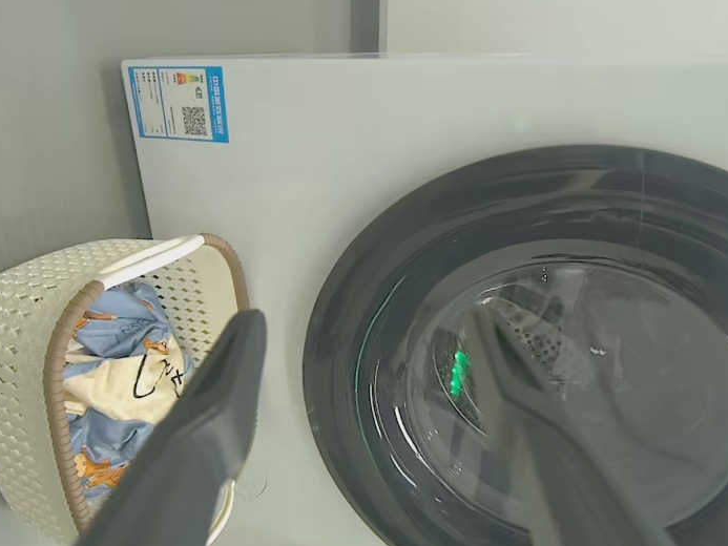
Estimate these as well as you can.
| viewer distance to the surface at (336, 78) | 16 inches |
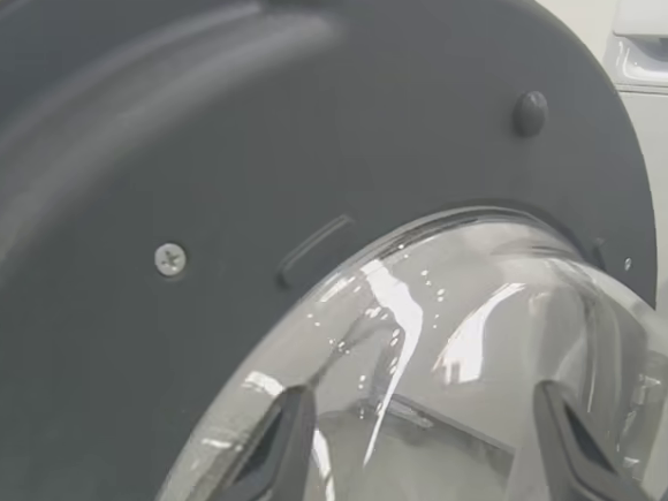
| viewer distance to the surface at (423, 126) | 5 inches |
